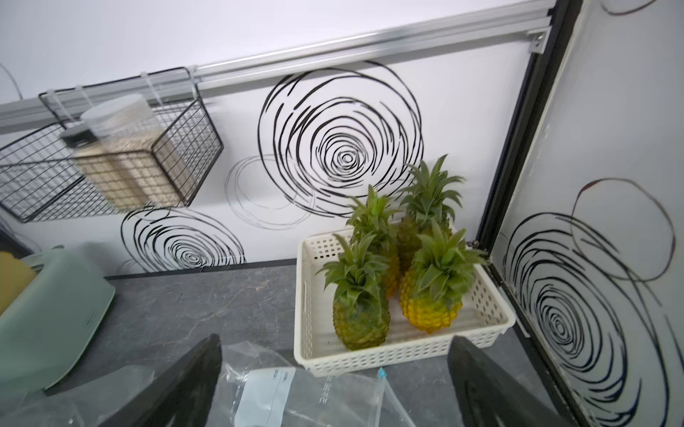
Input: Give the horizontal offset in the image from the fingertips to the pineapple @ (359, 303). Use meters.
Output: 0.033 metres right
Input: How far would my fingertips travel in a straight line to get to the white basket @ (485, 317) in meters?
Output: 0.430 metres
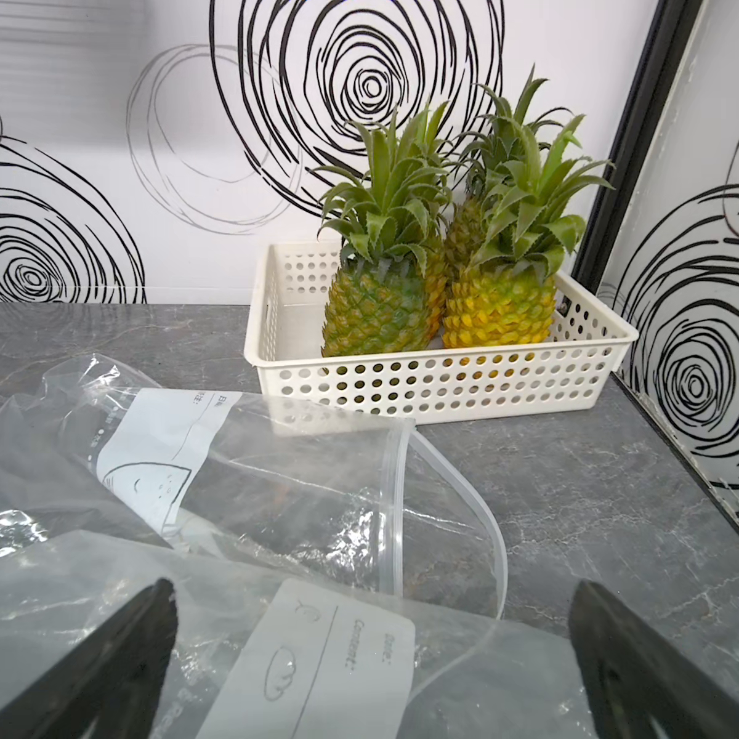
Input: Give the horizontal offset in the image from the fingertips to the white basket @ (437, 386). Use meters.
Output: 0.052 metres right
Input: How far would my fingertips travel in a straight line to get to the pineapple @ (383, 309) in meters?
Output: 0.257 metres
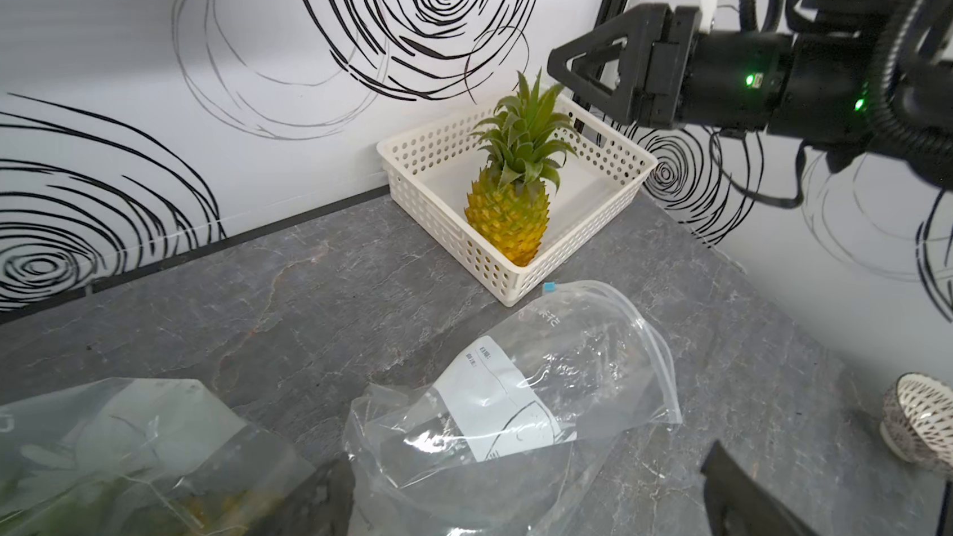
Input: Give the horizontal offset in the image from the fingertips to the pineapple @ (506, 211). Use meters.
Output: 0.018 metres left
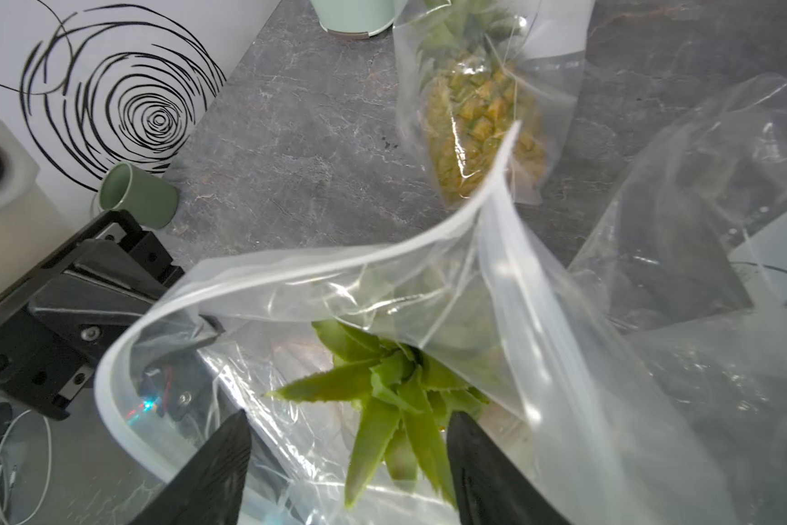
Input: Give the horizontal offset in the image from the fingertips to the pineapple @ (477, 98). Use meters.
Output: 0.097 metres right
